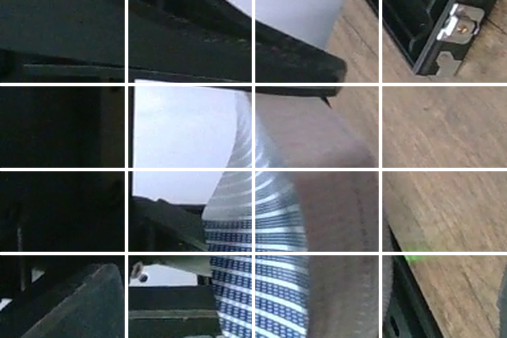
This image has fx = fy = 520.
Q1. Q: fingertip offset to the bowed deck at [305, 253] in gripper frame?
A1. 0.1 cm to the left, 1.4 cm up and 0.5 cm back

